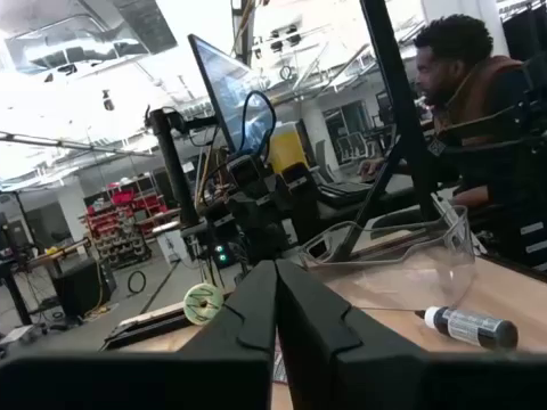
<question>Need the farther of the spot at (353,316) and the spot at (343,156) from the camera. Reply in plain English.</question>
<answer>Of the two, the spot at (353,316) and the spot at (343,156), the farther is the spot at (343,156).</answer>
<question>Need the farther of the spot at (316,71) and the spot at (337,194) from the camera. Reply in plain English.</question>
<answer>Of the two, the spot at (316,71) and the spot at (337,194), the farther is the spot at (316,71).</answer>
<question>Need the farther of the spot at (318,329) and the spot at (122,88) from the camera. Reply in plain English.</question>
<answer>Of the two, the spot at (318,329) and the spot at (122,88), the farther is the spot at (122,88).</answer>
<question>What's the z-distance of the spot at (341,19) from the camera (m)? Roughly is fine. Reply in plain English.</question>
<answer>The spot at (341,19) lies at roughly 5.0 m from the camera.</answer>
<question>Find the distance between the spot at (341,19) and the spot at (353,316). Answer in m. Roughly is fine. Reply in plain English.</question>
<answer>The actual distance between the spot at (341,19) and the spot at (353,316) is close to 5.6 m.</answer>
